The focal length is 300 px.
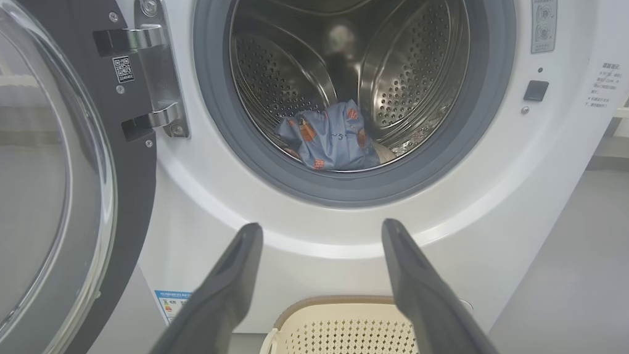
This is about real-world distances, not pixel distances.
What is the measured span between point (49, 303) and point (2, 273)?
1.31 inches

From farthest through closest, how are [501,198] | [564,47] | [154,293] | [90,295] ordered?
[154,293]
[501,198]
[564,47]
[90,295]

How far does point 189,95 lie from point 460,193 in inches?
13.47

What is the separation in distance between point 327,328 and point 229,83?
38.4 cm

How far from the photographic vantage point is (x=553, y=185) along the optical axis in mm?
345

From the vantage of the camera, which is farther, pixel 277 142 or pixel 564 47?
pixel 277 142

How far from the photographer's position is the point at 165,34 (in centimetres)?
28.5

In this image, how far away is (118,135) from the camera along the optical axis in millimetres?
253

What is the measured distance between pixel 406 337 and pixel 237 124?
0.418 m

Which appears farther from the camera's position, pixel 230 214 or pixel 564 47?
pixel 230 214

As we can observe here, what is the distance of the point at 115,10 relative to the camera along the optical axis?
236mm

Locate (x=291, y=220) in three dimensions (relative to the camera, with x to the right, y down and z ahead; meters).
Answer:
(-0.031, 0.059, 0.404)

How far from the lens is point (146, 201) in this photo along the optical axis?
0.303m

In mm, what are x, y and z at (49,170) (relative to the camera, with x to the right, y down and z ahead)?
(-184, -4, 210)

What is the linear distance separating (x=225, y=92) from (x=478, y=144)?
293 millimetres

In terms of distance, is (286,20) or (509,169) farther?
(286,20)

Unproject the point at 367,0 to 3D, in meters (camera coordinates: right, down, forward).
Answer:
(0.096, -0.321, 0.532)

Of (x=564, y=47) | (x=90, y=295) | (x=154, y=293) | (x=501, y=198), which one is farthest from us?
(x=154, y=293)

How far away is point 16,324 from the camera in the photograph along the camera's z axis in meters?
0.191

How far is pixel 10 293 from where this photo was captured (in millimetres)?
197

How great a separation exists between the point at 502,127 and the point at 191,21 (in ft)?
1.137

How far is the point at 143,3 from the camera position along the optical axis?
0.890 feet

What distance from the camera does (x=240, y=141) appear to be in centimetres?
34.6
